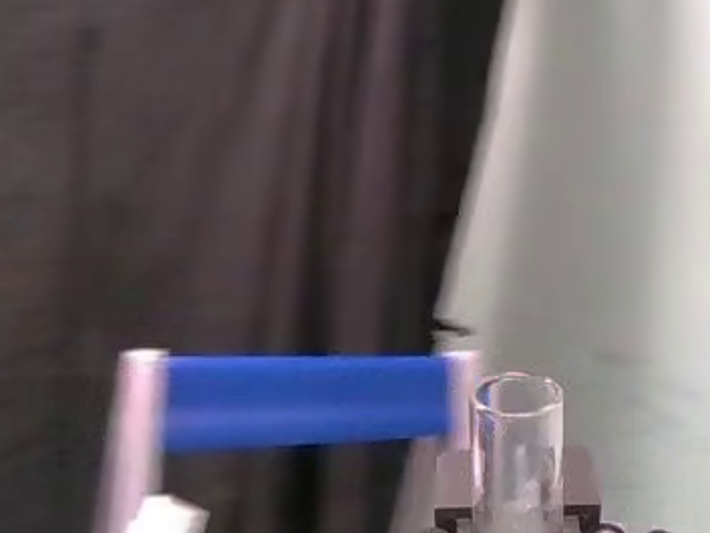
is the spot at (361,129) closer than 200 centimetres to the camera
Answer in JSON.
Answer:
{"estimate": true}
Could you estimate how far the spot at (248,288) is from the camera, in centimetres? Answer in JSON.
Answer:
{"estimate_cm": 121.8}
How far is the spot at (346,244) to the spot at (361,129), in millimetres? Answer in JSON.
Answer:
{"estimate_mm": 166}
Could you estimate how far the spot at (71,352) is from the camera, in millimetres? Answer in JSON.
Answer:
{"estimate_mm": 1227}
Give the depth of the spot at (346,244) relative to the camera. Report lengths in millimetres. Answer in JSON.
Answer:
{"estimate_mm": 1154}
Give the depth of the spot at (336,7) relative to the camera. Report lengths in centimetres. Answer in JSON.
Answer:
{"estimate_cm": 113.6}
